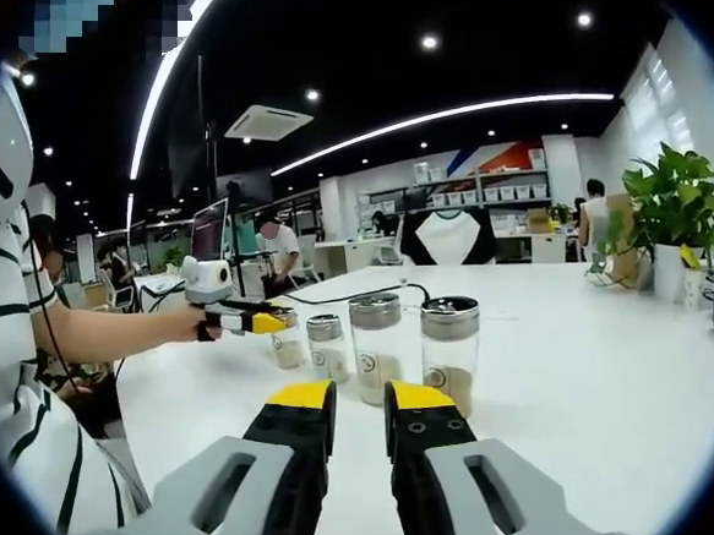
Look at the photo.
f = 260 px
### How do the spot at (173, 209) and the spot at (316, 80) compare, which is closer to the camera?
the spot at (316, 80)

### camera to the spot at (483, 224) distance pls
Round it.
1.1 m

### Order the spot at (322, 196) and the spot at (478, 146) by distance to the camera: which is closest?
the spot at (478, 146)

